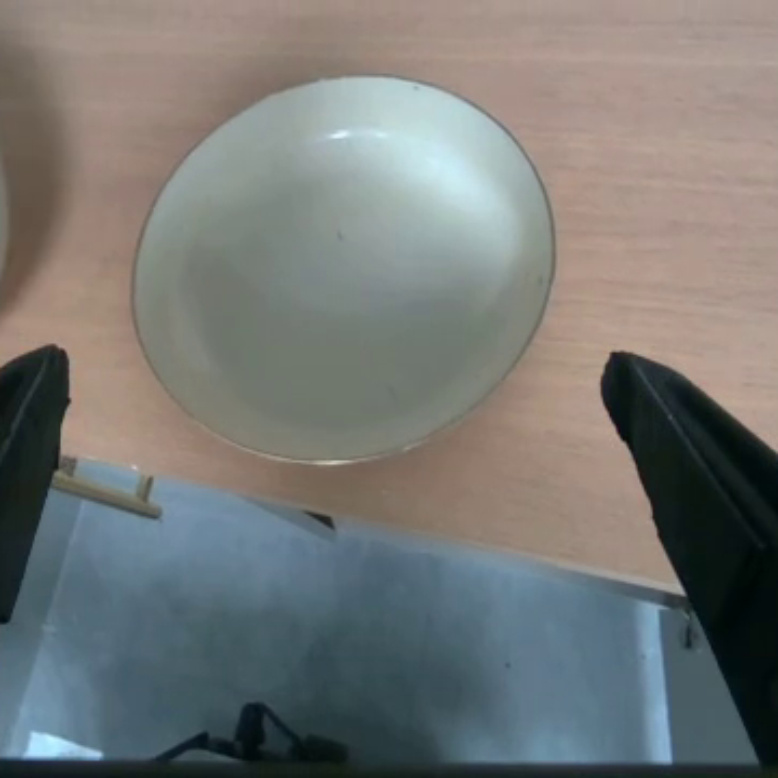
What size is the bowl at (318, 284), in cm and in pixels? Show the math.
Actual span ~ 15.5 cm
Endpoints: (161, 379), (528, 159)
Span in pixels = sqrt((528 - 161)**2 + (379 - 159)**2) = 428 px
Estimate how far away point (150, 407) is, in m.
0.29
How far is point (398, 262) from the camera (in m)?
0.28
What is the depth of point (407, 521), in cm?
24.5
